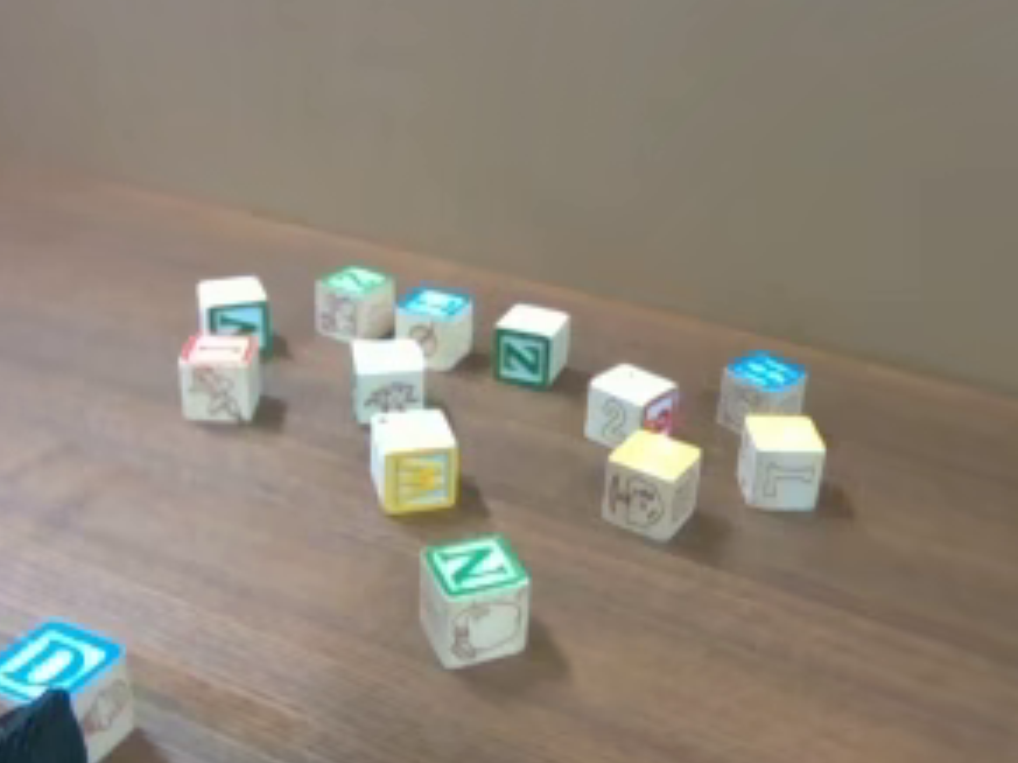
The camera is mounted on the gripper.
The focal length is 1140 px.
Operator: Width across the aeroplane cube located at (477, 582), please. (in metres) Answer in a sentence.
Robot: Width-wise, the aeroplane cube located at (477, 582) comes in at 0.035 metres.
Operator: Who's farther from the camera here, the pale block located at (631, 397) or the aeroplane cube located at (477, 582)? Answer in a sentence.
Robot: Checking the pale block located at (631, 397) against the aeroplane cube located at (477, 582), the farther from the camera turns out to be the pale block.
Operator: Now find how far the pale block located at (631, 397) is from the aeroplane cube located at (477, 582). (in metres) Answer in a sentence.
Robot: The Euclidean distance from the aeroplane cube located at (477, 582) to the pale block located at (631, 397) measures 0.156 metres.
